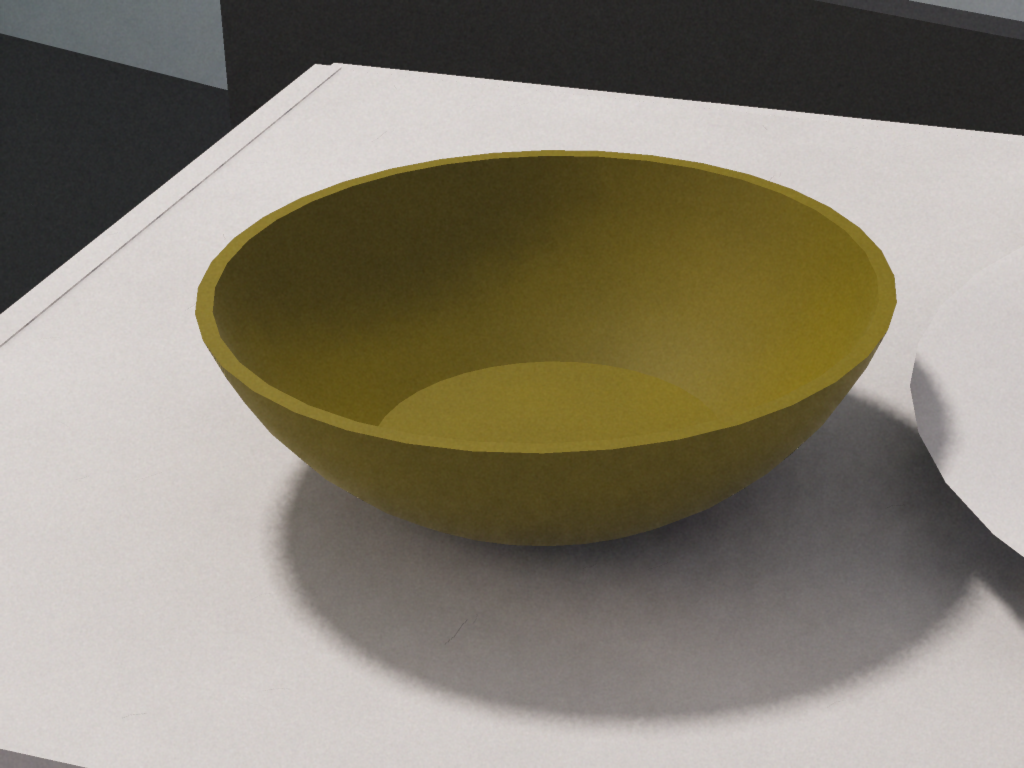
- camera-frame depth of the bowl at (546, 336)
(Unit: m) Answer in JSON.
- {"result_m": 0.450}
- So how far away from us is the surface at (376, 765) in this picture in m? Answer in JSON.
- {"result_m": 0.344}
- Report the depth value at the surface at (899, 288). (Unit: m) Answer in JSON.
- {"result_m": 0.481}
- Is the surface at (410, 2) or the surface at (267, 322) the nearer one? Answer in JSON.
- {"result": "surface at (267, 322)"}
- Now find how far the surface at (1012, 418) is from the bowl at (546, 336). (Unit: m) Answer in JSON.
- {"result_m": 0.092}
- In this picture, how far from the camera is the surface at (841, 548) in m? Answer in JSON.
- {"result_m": 0.393}
